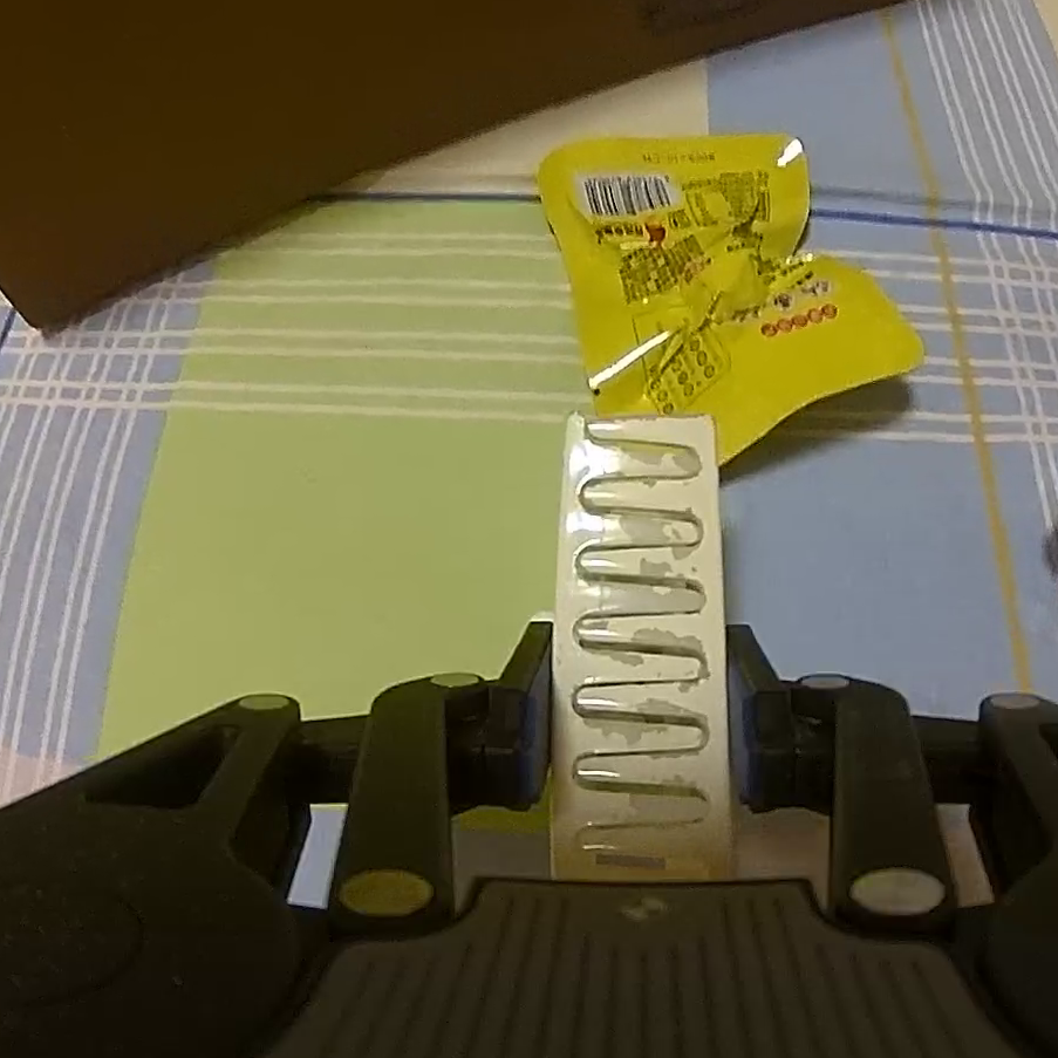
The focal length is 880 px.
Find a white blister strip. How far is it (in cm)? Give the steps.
Position in the image: (637, 715)
Edges: (554, 647), (725, 648)
Apparent size = √((725 - 554)² + (648 - 647)²) = 171 px
Real size ≈ 2.7 cm
Depth = focal length · real size / apparent size = 880 · 2.7 / 171 = 13.9 cm
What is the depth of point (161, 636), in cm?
18.1
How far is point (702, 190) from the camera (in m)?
0.244
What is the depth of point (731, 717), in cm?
12.3
